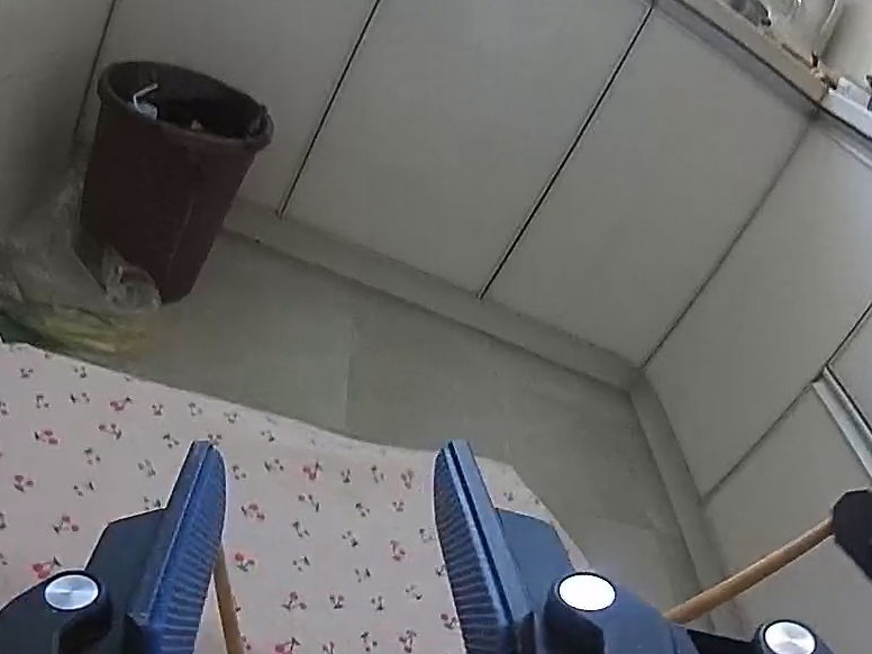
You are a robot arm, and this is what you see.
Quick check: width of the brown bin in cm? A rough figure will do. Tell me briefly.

Close to 22 cm.

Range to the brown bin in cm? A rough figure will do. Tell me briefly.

89 cm from the camera.

